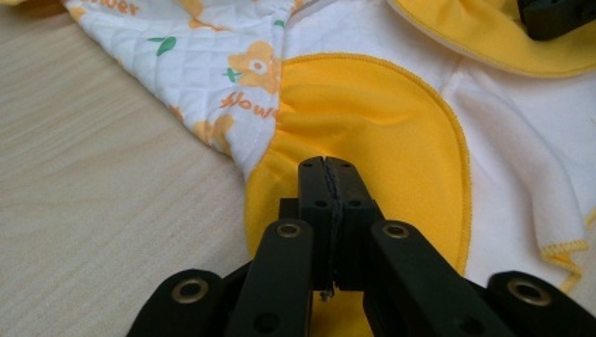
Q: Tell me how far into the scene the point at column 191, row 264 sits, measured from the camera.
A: 0.104 metres
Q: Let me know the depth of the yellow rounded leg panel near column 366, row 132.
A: 0.103 metres
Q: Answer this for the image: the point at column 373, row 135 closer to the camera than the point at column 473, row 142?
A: yes
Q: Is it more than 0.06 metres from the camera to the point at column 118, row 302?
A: yes
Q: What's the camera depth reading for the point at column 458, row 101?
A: 0.147 metres
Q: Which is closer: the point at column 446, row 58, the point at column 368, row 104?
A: the point at column 368, row 104
